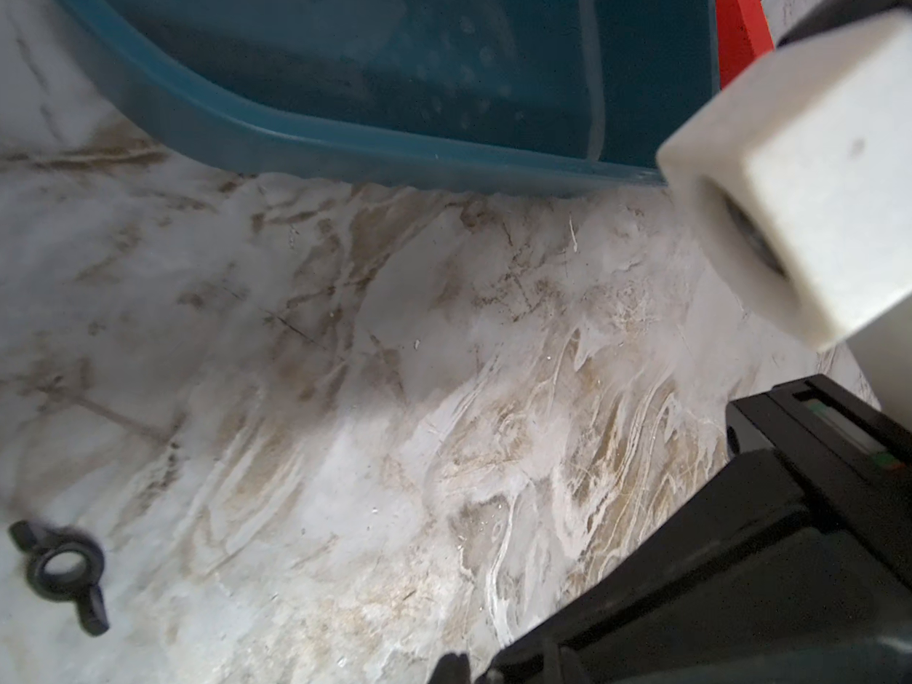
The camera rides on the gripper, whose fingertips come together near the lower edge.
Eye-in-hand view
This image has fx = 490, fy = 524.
| forward distance from fingertips along the gripper's pointing direction to the red block at pixel (x=745, y=37) | 31.5 cm. |
| shift to point the jaws at the red block at pixel (x=745, y=37) | Right: 15.0 cm, up: 14.0 cm. |
